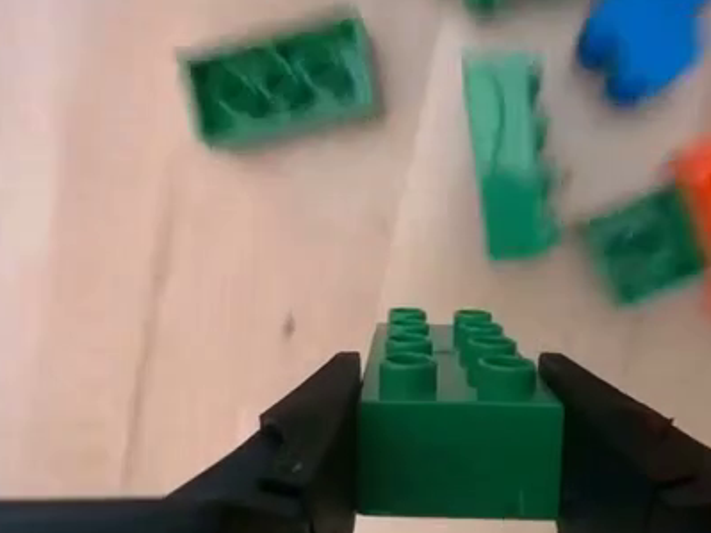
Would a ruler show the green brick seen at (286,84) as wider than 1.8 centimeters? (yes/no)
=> Yes.
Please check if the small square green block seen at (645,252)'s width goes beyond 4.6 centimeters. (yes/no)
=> No.
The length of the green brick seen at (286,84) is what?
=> 6.4 centimeters.
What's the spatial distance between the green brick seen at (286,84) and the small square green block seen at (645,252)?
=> 13.3 centimeters.
